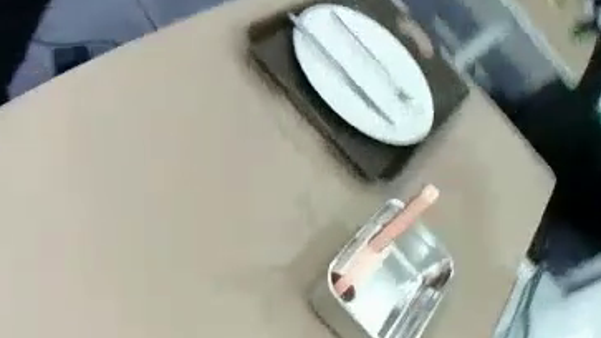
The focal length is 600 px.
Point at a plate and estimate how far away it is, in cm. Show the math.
Location: (355, 62)
Edges: (302, 11), (427, 135)
Size in the image = sqrt((427 - 302)^2 + (135 - 11)^2) = 176 px
True size ≈ 26.3 cm
Distance = focal length * true size / size in the image = 600 * 26.3 / 176 = 89.7 cm
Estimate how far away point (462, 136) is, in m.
1.008
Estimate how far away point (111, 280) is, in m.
0.516
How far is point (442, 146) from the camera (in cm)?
95.4
